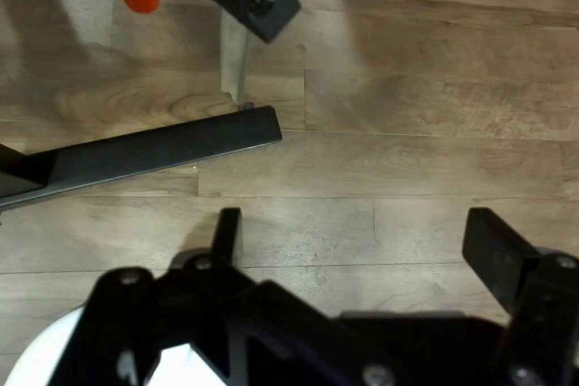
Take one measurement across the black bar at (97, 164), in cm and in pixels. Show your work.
Actual size ≈ 7.7 cm
Opposite edges: (92, 142), (101, 181)
Apparent size = √((101 - 92)² + (181 - 142)²) = 40 px
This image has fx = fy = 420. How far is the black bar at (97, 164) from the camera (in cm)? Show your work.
Depth = focal length · actual size / apparent size = 420 · 7.7 / 40 = 80.8 cm
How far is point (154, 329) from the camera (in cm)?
11.1
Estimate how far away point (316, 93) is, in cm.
96.4
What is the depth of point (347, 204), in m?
0.941
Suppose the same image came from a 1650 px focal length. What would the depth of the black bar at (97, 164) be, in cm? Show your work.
Depth = focal length · actual size / apparent size = 1650 · 7.7 / 40 = 317.6 cm
